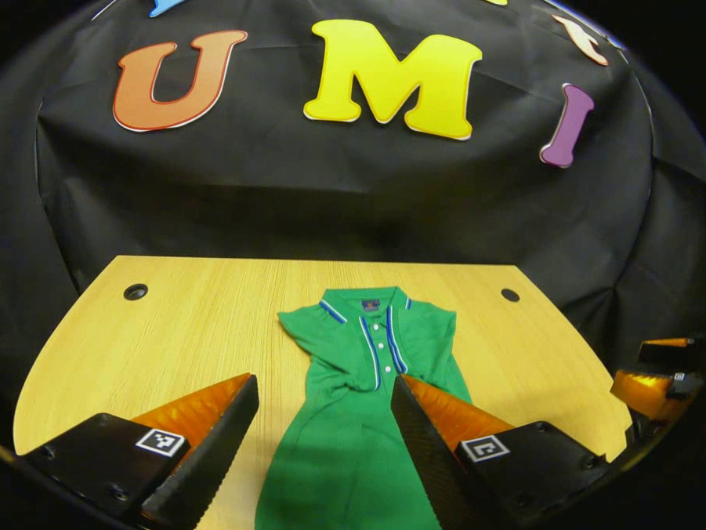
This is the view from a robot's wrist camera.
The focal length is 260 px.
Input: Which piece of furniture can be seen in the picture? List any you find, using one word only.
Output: Table
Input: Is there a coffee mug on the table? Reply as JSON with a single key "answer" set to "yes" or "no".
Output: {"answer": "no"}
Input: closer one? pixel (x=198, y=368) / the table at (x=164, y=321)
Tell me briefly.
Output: Pixel (x=198, y=368), by the look of it.
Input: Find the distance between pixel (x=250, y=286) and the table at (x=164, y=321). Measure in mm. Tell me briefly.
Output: It comes to 192 mm.
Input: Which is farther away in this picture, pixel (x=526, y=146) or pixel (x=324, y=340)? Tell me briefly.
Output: Probably pixel (x=526, y=146).
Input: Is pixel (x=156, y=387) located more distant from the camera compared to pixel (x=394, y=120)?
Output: nope
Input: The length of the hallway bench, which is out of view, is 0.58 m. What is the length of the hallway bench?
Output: The hallway bench is 0.58 m long.
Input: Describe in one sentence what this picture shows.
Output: A green collared garment lies on a light wooden table between two gripper fingers, with colourful letters on a black backdrop behind it.
